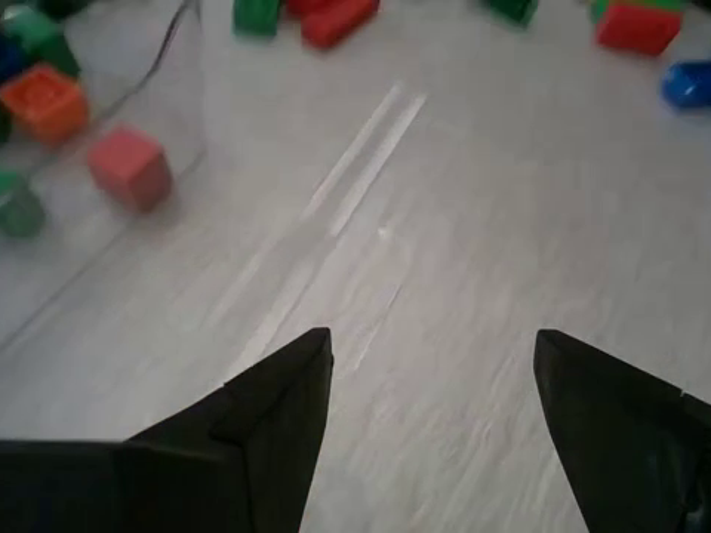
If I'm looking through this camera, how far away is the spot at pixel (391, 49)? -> 39.0 cm
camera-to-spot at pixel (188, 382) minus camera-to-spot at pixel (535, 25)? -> -18.8 cm
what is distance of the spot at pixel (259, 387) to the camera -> 7.6 cm
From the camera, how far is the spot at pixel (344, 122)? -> 34.4 cm
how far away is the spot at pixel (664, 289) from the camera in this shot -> 30.8 cm
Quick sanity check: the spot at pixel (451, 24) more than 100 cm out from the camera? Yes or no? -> no
